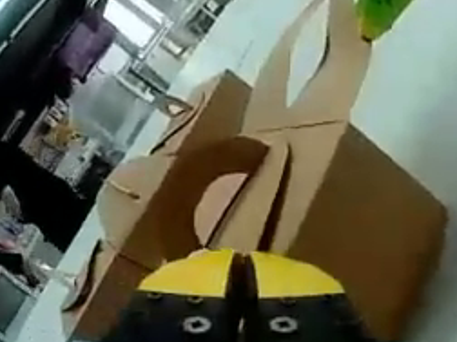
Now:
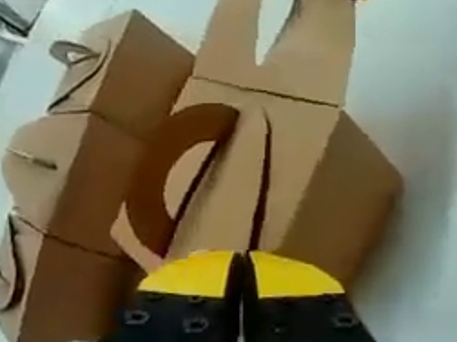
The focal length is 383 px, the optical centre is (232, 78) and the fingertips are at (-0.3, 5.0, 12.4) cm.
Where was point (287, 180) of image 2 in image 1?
[298, 198]
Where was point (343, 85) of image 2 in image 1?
[347, 112]
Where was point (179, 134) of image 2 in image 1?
[205, 161]
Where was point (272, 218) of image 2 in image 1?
[283, 232]
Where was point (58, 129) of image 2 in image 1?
[148, 167]
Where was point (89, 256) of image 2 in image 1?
[141, 271]
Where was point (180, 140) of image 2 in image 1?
[208, 168]
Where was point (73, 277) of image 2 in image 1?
[125, 289]
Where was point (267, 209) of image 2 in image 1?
[280, 225]
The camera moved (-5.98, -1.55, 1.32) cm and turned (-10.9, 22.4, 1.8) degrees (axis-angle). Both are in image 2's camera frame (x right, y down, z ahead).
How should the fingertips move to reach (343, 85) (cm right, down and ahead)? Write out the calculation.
In image 1: (347, 112)
Lens distortion: small
Corrected for the turn = (347, 112) rotated by (10.9, -22.4, -1.8) degrees = (193, 37)
Shift in x = 193 − 343 = -150 px
Pixels from centre = 193 − 232 = -39 px
Depth = (focal length × move right − pixels from centre × move ahead) ÷ shift = (383 × (-5.98) − (-39) × 1.32) ÷ (-150) = (-2290.34 − (-51.48)) ÷ (-150) = -2238.86 ÷ (-150) = 14.9 cm
Right of the camera ≈ 4.5 cm
Down from the camera ≈ 0.3 cm
Offset = (right, down, depth) − fingertips = (4.5, 0.3, 14.9) − (-0.3, 5.0, 12.4) = (4.8, -4.7, 2.5) cm
Between the fingers? no
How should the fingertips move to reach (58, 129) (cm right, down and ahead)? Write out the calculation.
In image 1: (148, 167)
Lens distortion: too large to triangulate
Depth by eye ≈ 26.7 cm
Right of the camera ≈ -13.1 cm
Down from the camera ≈ 3.8 cm
Offset = (right, down, depth) − fingertips = (-13.1, 3.8, 26.7) − (-0.3, 5.0, 12.4) = (-12.8, -1.2, 14.3) cm
Between the fingers? no
